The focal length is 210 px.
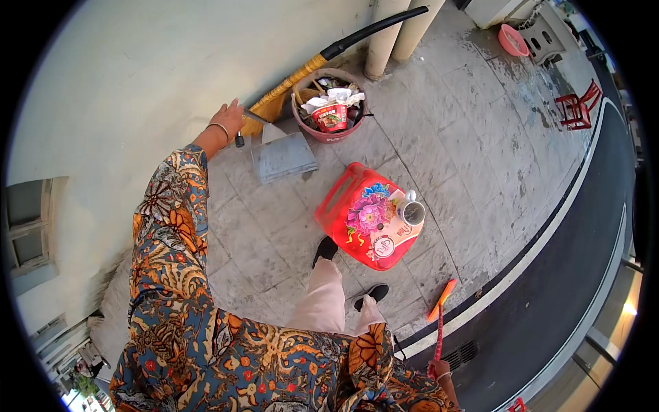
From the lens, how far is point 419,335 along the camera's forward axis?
141.3 centimetres

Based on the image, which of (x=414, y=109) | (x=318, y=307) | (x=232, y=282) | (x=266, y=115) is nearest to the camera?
(x=318, y=307)

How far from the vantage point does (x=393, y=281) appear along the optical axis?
4.170ft

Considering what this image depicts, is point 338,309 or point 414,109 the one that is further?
point 414,109

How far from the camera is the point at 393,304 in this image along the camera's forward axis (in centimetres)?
128.4

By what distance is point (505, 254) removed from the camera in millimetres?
1240

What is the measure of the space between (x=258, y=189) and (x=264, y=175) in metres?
0.09

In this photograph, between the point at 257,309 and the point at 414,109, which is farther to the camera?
the point at 257,309

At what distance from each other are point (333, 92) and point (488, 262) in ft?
5.12

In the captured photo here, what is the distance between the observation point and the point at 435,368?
0.47 meters

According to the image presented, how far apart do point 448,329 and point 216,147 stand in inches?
77.41

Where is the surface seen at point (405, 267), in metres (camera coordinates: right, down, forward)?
(0.483, 0.333, 1.251)

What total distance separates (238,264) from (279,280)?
293 mm

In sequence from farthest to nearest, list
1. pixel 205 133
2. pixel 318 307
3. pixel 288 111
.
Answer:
pixel 288 111
pixel 318 307
pixel 205 133

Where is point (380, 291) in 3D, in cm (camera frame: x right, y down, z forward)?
(32.0, 47.1, 122.3)

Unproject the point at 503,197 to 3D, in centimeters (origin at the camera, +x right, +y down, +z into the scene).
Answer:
(128.5, -13.3, 115.4)

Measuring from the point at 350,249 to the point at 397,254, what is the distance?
0.18 meters

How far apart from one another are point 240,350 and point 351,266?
1160 mm

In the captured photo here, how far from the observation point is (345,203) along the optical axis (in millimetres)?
729

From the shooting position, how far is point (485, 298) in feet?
4.47

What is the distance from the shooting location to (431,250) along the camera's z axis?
122.6 cm

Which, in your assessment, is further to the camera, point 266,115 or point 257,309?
point 257,309

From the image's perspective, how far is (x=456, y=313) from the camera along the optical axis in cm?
140.5
